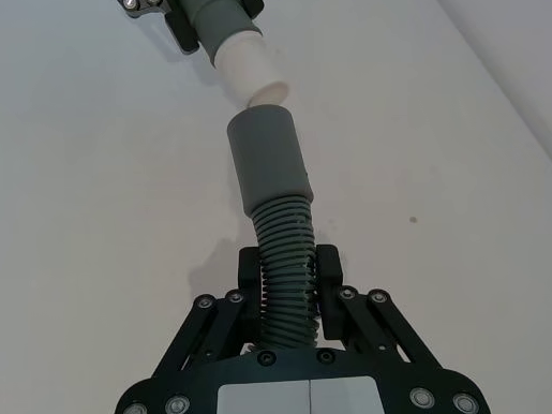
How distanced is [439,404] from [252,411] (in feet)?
0.158

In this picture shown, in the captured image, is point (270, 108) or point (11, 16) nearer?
point (270, 108)

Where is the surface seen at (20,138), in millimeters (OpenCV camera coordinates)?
(-171, -46, 279)

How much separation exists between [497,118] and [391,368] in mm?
326

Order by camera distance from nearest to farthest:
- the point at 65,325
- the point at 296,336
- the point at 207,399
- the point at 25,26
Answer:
the point at 207,399, the point at 296,336, the point at 65,325, the point at 25,26

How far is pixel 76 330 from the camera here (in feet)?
0.796

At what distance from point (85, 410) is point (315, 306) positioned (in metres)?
0.158

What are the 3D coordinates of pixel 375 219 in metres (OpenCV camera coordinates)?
(0.072, 0.009, 0.306)

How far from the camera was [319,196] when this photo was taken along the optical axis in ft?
0.998

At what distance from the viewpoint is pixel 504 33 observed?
1.329 ft

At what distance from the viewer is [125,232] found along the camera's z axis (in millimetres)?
269

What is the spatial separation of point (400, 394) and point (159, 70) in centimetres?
28.3

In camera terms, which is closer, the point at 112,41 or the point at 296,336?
the point at 296,336

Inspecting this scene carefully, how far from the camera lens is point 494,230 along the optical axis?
0.323 metres

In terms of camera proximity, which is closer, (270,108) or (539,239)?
(270,108)

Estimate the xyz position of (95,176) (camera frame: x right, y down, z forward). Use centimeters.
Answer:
(-12.0, -2.0, 27.8)

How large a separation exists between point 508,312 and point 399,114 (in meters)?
0.173

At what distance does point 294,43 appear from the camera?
35.8 centimetres

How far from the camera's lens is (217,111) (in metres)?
0.312

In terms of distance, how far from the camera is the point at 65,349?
23.8 centimetres

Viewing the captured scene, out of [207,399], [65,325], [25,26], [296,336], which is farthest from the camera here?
[25,26]

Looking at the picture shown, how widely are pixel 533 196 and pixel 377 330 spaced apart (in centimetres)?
27.4

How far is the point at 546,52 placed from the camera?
0.384 metres
